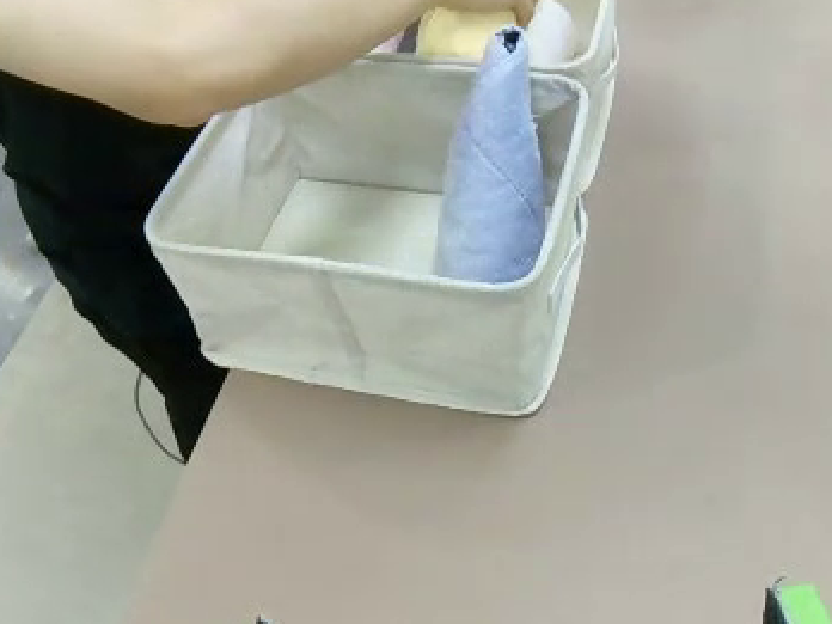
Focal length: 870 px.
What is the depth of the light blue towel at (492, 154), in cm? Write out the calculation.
Actual size ≈ 6.6 cm
Opposite edges: (450, 150), (542, 160)
Apparent size = √((542 - 450)² + (160 - 150)²) = 93 px
Depth = focal length × actual size / apparent size = 870 × 6.6 / 93 = 61.7 cm
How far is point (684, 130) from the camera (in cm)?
77.9
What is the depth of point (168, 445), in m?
1.70
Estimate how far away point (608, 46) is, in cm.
70.5
